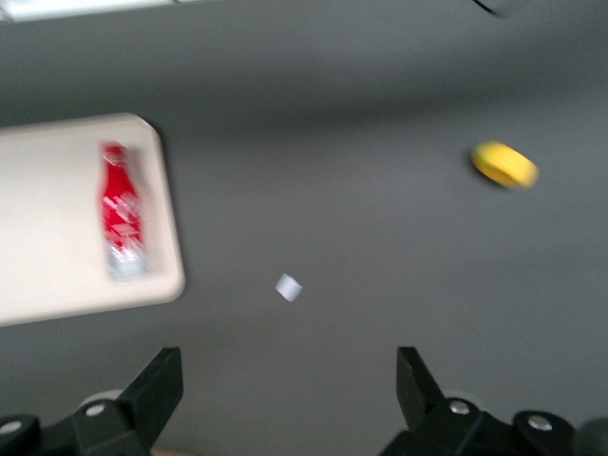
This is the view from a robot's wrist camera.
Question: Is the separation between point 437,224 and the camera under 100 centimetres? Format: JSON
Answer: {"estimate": true}

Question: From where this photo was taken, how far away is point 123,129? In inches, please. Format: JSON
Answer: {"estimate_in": 20.7}

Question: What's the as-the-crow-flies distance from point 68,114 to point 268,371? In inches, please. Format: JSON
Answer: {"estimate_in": 19.0}

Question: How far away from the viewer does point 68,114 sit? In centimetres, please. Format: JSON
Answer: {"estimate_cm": 51.7}

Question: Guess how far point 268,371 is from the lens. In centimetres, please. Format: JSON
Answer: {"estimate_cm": 58.0}

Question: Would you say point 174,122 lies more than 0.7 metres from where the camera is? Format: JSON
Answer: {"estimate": false}

